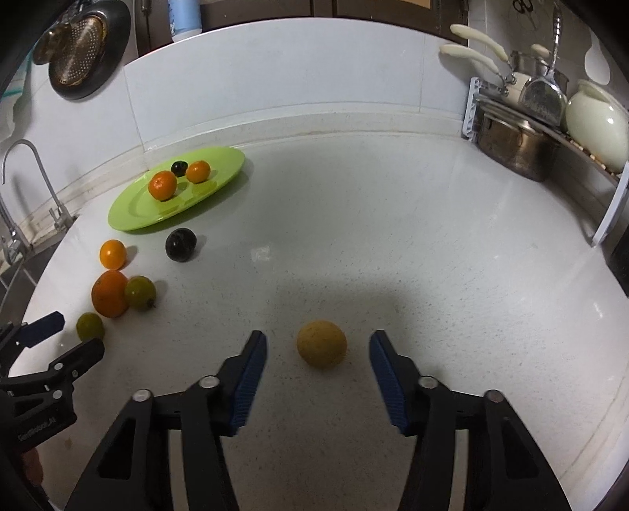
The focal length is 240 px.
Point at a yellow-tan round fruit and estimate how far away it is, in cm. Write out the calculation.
Pixel: (321, 343)
Opposite edges: (303, 326), (340, 363)
Span in the image = √((340 − 303)² + (363 − 326)²) = 52 px
Real span ≈ 2.8 cm
Depth = focal length × real span ÷ span in the image = 240 × 2.8 ÷ 52 = 12.9 cm
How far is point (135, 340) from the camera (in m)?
0.141
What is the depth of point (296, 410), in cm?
11.5
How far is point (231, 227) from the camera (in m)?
0.222
